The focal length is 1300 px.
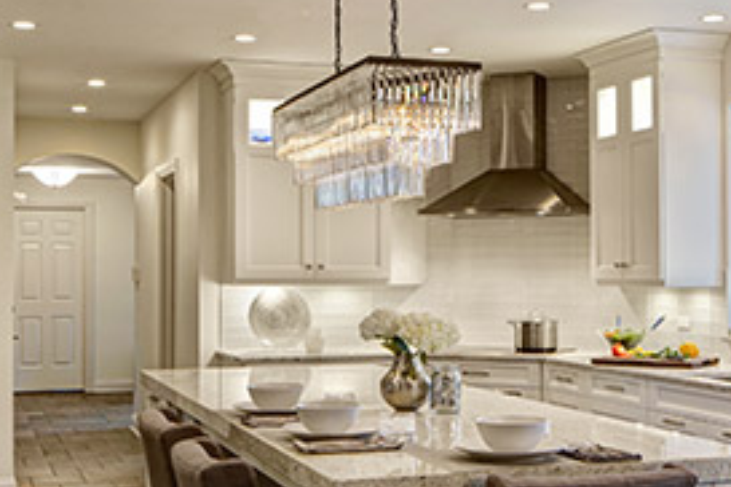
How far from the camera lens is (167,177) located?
9404 mm

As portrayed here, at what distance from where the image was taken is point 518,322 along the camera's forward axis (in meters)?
7.50

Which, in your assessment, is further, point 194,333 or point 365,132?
point 194,333

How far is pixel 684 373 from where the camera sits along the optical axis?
573 cm

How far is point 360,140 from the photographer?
4.76 metres

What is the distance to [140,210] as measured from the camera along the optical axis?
1115 centimetres

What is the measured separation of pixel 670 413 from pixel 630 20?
1898 millimetres

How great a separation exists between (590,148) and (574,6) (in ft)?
5.14

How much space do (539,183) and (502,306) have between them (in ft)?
3.30

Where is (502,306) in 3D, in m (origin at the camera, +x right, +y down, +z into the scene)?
(0.87, 0.40, 8.25)

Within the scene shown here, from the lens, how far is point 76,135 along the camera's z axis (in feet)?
34.9

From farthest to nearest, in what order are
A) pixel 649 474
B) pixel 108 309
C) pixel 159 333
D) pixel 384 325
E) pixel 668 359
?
pixel 108 309 > pixel 159 333 > pixel 668 359 > pixel 384 325 > pixel 649 474

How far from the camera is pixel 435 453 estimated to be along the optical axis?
10.5ft

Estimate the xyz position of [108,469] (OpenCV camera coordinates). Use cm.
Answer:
(-175, 155, 900)

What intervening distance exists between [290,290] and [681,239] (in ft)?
8.48

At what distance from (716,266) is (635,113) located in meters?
0.90

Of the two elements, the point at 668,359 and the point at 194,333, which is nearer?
the point at 668,359

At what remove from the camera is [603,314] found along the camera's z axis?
765 cm

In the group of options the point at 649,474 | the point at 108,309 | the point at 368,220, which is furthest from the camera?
the point at 108,309

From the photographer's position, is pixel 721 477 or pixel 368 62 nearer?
pixel 721 477

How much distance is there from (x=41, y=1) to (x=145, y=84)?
2465 mm

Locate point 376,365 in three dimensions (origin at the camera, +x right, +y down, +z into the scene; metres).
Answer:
(0.06, 0.69, 7.40)

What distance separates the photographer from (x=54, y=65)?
26.0 feet
